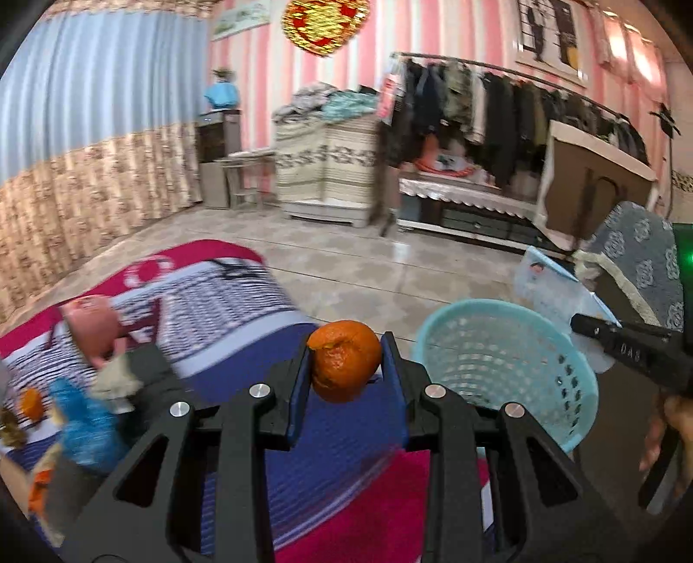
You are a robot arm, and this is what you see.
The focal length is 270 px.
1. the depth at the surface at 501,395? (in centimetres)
37.4 centimetres.
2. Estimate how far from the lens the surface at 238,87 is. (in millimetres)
2114 millimetres.
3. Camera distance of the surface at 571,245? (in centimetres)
132.6 centimetres.
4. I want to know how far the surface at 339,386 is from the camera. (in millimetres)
96 millimetres.
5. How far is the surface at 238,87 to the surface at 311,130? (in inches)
52.6 inches.
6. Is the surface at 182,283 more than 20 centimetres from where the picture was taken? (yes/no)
Yes.
